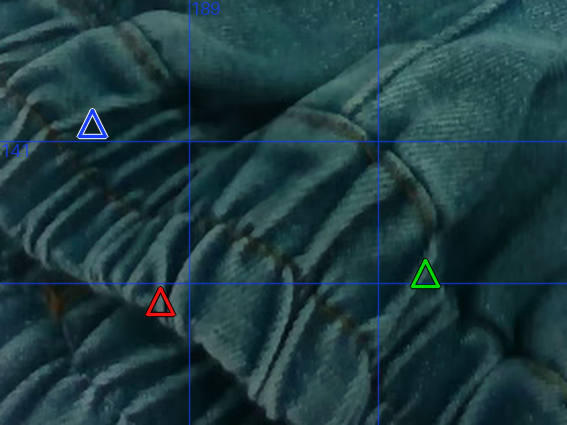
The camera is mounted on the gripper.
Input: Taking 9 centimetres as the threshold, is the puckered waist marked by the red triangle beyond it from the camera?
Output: Yes
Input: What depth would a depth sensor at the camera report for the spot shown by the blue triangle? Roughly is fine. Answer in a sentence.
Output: Along the camera's viewing axis, the spot shown by the blue triangle is 22 centimetres out.
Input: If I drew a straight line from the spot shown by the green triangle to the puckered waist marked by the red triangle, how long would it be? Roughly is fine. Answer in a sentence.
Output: The distance separating the spot shown by the green triangle and the puckered waist marked by the red triangle is roughly 5 centimetres.
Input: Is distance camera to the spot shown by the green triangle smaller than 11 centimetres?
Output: No
